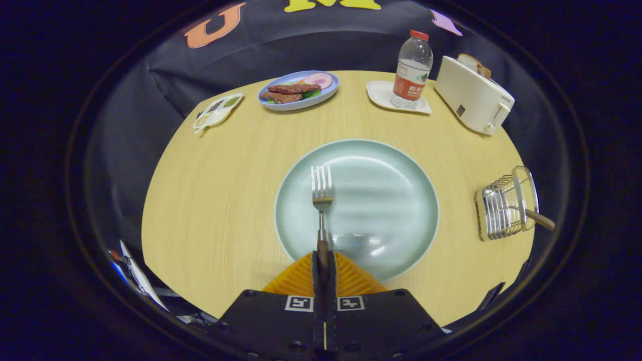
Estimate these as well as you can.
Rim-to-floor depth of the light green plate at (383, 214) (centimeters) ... 2.2
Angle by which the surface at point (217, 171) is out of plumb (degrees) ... 90
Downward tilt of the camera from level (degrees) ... 64
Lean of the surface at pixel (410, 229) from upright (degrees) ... 82
